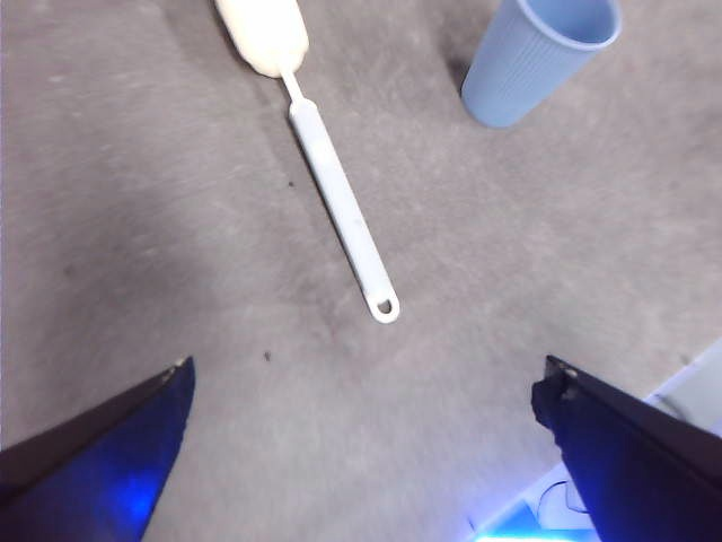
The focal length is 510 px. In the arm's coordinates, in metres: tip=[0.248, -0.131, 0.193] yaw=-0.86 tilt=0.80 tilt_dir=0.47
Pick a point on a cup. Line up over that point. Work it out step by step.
Cup: pixel (539, 57)
Spot straight below the gripper: (294, 444)
Offset right in the image ~ 0.142 m
Offset up in the image ~ 0.243 m
Image right, in the arm's axes = (cos(yaw), sin(yaw)) = (cos(-0.86), sin(-0.86)) = (0.652, -0.758)
Image up, in the arm's axes = (-sin(yaw), cos(yaw)) = (0.758, 0.652)
Move = offset right * image right + offset up * image up = 0.142 * (0.652, -0.758) + 0.243 * (0.758, 0.652) = (0.277, 0.051) m
New position = tip + move = (0.248, -0.131) + (0.277, 0.051) = (0.525, -0.080) m
Length of the move = sqrt(0.277**2 + 0.051**2) = 0.282 m
Lined up before the move (within 0.02 m)? 0.282 >= 0.02, so no
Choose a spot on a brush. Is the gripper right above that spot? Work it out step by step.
Brush: pixel (339, 203)
Spot straight below the gripper: (294, 444)
Offset right in the image ~ 0.020 m
Offset up in the image ~ 0.152 m
Image right, in the arm's axes = (cos(yaw), sin(yaw)) = (cos(-0.86), sin(-0.86)) = (0.652, -0.758)
Image up, in the arm's axes = (-sin(yaw), cos(yaw)) = (0.758, 0.652)
Move = offset right * image right + offset up * image up = 0.020 * (0.652, -0.758) + 0.152 * (0.758, 0.652) = (0.128, 0.084) m
New position = tip + move = (0.248, -0.131) + (0.128, 0.084) = (0.376, -0.047) m
Length of the move = sqrt(0.128**2 + 0.084**2) = 0.153 m
Lined up (within 0.02 m)? 0.153 >= 0.02, so no
